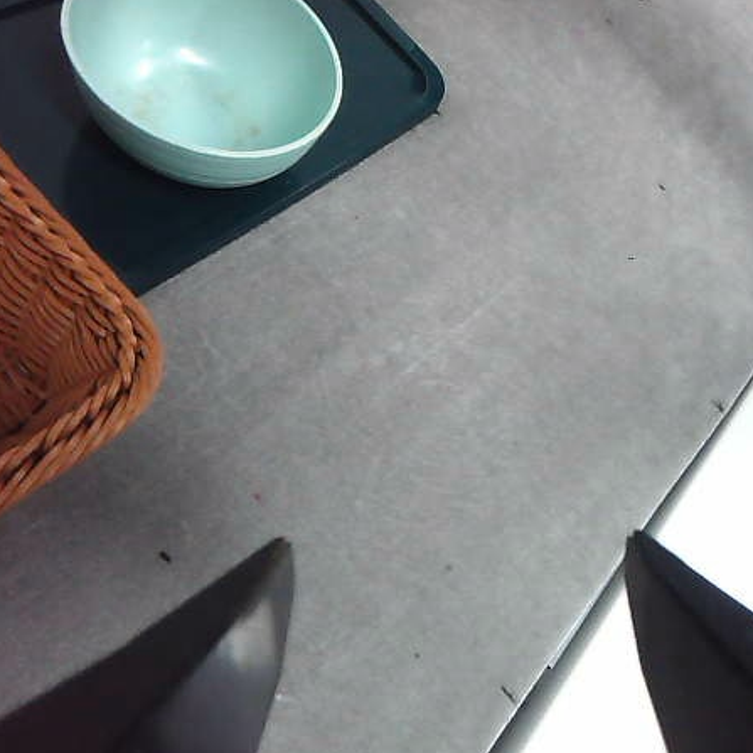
Sideways and up-down adjustment to point the claw at the bowl at [201, 69]?
0.137 m to the left / 0.079 m up
How far is the bowl at [201, 69] in front of your fingers, counting only the direction they point?
about 0.325 m
